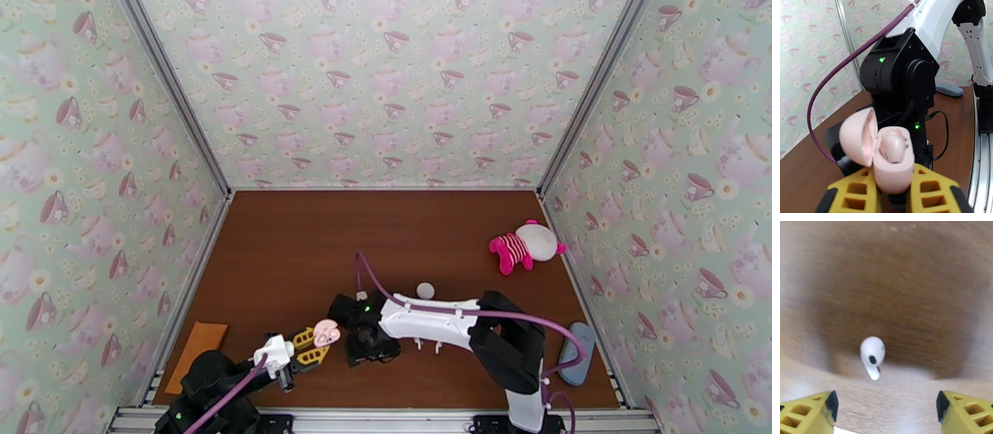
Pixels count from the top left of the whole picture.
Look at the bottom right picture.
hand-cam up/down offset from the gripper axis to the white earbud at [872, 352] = up 3.1cm
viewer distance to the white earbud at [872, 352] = 8.3cm
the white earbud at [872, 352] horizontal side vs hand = left
